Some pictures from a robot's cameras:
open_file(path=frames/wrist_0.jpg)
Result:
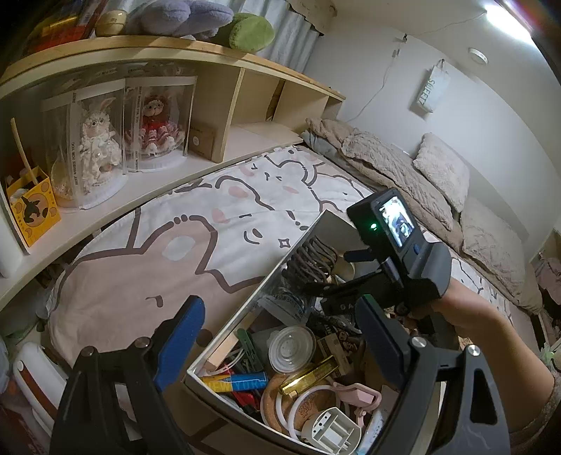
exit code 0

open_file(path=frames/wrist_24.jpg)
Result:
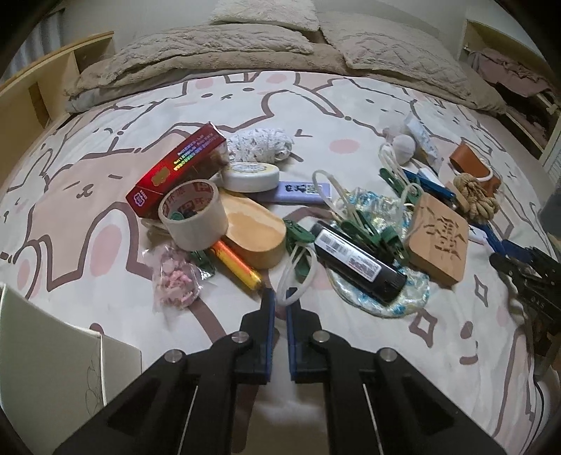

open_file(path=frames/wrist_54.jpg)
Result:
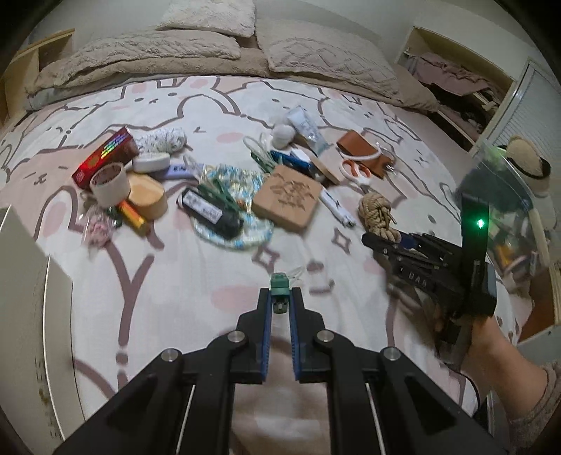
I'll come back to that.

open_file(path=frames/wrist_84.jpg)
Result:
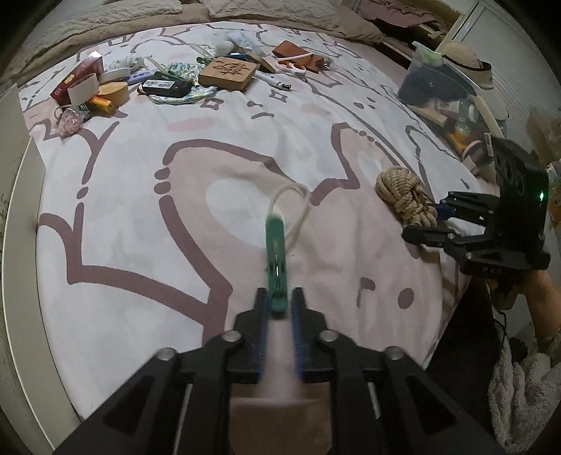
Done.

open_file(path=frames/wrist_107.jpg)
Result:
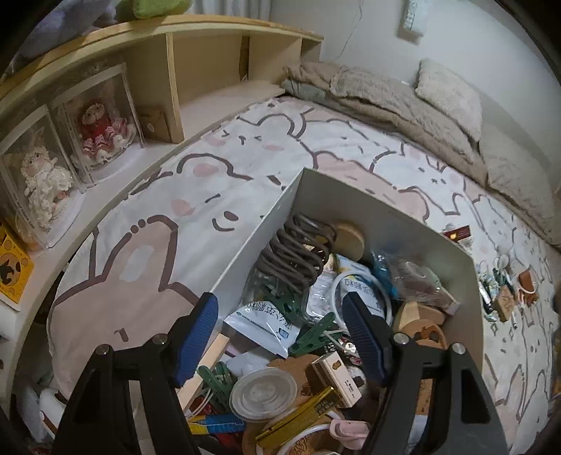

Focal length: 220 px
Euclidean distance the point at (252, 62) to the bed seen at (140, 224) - 93 centimetres.
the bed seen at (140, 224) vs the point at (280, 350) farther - The bed seen at (140, 224).
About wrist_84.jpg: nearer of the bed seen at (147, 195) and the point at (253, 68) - The bed seen at (147, 195).
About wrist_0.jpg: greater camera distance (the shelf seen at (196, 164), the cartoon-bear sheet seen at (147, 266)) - The shelf.
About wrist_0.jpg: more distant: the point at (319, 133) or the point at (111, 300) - The point at (319, 133).
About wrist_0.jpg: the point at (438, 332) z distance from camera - 17 centimetres.
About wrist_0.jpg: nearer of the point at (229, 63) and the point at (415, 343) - The point at (415, 343).
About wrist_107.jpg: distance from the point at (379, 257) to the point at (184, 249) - 24 centimetres.
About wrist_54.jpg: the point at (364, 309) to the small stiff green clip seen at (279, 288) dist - 12 centimetres.
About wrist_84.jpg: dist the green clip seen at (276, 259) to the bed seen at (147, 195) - 10 centimetres.
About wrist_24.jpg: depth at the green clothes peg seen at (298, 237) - 15 centimetres.
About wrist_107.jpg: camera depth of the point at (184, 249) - 26 centimetres.
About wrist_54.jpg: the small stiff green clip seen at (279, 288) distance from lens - 12 centimetres.
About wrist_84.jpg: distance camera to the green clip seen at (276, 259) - 13 centimetres.
